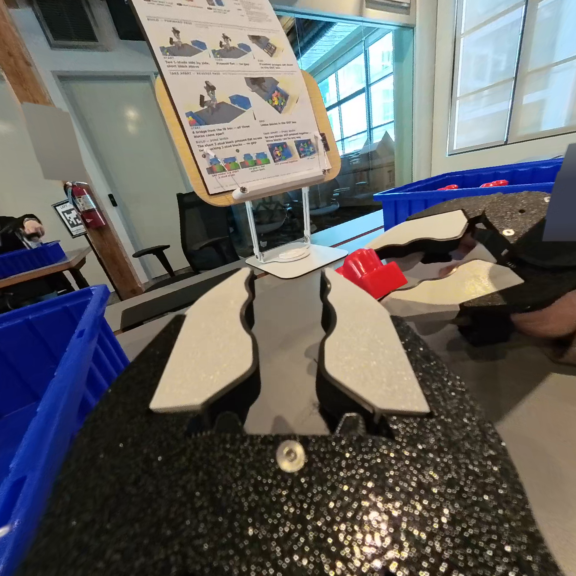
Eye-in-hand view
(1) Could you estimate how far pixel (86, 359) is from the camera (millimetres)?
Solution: Estimated at 148 mm.
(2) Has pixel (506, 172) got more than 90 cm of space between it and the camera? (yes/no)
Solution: no
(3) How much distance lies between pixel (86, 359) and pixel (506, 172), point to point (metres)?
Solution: Around 0.740 m.
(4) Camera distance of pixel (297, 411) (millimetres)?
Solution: Estimated at 195 mm.
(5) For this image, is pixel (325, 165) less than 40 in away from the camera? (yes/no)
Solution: yes
